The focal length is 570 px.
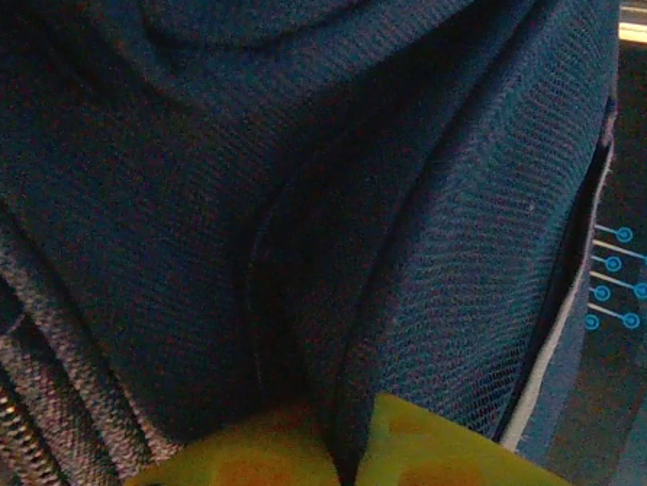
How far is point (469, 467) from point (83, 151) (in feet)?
0.208

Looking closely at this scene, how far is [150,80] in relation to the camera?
7.0cm

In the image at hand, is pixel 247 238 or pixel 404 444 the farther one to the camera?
pixel 247 238

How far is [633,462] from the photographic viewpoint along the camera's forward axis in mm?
626

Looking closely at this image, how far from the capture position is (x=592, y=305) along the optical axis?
2.179 feet

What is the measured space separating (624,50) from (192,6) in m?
0.755

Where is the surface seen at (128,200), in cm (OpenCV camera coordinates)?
(-2.7, -0.6, 8.0)

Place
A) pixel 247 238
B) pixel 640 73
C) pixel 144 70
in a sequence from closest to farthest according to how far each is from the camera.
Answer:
pixel 144 70 → pixel 247 238 → pixel 640 73

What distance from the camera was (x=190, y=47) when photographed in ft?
0.238

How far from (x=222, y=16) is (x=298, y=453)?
57mm

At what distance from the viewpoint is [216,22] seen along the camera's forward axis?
0.240 feet

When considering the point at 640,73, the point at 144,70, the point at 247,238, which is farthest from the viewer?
the point at 640,73

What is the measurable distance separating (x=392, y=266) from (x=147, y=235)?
36 millimetres

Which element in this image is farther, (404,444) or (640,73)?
(640,73)

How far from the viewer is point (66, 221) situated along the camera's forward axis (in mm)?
78

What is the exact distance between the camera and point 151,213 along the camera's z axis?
0.270 ft

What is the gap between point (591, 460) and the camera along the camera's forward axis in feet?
2.125

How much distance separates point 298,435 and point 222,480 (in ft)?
0.043

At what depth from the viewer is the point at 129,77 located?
0.071 metres

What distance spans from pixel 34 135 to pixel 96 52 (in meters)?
0.014

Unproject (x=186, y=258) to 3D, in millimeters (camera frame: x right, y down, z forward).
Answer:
(-21, 2, 88)

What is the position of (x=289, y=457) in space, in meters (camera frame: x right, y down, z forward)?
(-0.004, 0.027, 0.071)
